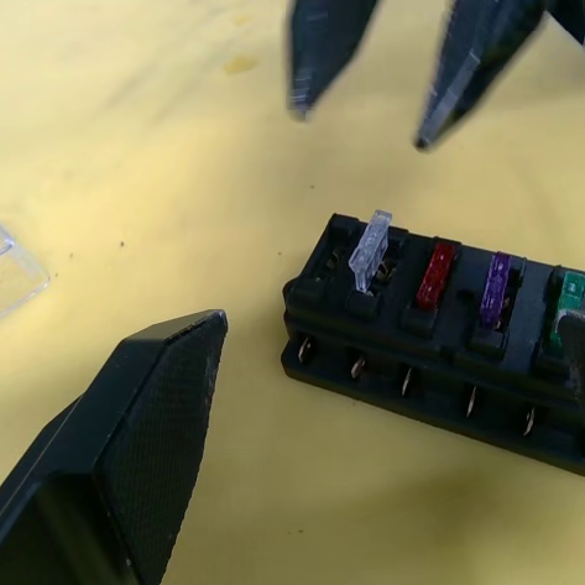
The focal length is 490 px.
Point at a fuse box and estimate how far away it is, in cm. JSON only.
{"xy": [432, 330], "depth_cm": 12.6}
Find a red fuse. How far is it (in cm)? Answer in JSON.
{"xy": [434, 281], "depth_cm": 13.3}
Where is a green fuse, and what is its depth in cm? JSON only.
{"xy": [574, 281], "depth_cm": 12.7}
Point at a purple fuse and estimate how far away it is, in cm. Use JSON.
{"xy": [491, 303], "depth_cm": 12.6}
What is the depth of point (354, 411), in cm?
14.2
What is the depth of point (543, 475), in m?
0.12
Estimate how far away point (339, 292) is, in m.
0.14
